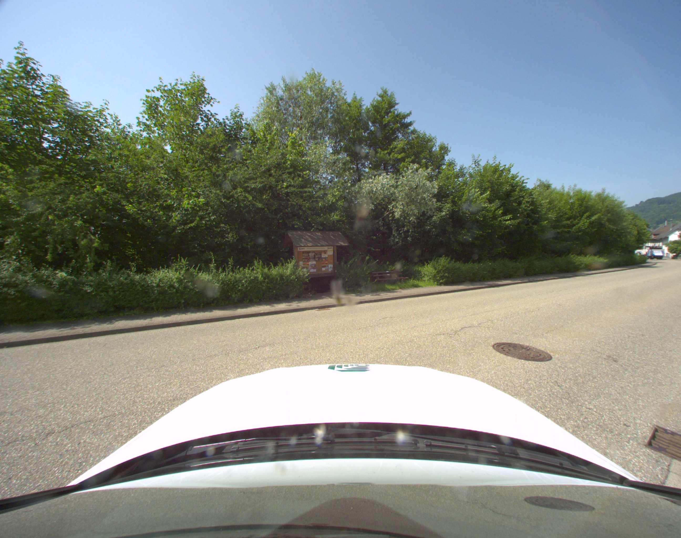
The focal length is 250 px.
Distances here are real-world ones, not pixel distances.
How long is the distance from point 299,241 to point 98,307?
6.14 m

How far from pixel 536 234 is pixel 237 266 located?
75.5 feet

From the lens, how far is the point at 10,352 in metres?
4.40

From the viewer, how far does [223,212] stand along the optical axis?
1032 centimetres

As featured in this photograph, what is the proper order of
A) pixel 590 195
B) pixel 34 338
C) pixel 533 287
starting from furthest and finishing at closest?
1. pixel 590 195
2. pixel 533 287
3. pixel 34 338

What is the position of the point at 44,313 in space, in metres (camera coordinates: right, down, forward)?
(-7.16, 1.08, 6.05)

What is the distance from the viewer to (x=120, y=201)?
309 inches

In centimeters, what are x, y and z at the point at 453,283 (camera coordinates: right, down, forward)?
(614, 88, 1449)

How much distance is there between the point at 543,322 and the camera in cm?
601

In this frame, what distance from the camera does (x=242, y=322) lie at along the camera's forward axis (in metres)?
6.37

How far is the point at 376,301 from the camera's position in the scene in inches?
370

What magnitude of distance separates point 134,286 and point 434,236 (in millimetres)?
14674

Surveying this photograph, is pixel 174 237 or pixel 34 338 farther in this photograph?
pixel 174 237

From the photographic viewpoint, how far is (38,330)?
5.53 m

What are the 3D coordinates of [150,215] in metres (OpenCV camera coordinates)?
(-6.17, -1.64, 8.08)

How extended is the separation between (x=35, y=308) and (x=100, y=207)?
290 centimetres

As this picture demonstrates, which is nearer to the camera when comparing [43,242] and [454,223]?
[43,242]

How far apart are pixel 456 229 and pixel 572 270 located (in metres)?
15.0

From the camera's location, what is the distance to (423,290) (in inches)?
458

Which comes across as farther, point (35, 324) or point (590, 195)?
point (590, 195)

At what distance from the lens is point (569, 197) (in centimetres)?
3199

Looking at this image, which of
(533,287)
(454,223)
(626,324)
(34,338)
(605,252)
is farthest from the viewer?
(605,252)

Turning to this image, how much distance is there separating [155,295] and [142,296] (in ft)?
0.95
